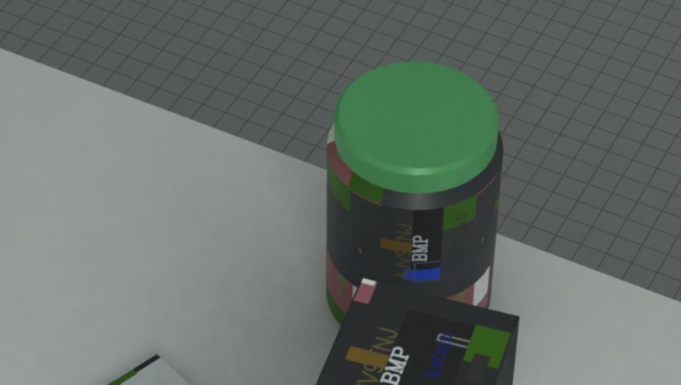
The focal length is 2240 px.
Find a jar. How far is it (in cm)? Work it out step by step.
Location: (413, 184)
Edges: (327, 193), (499, 195)
Apparent span = sqrt((499 - 327)^2 + (195 - 193)^2) = 172 px
Real span: about 7.5 cm
Distance from the camera = focal length * real span / apparent span = 2240 * 7.5 / 172 = 97.7 cm
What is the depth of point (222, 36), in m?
2.151
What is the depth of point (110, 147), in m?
1.127
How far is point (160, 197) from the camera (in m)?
1.102
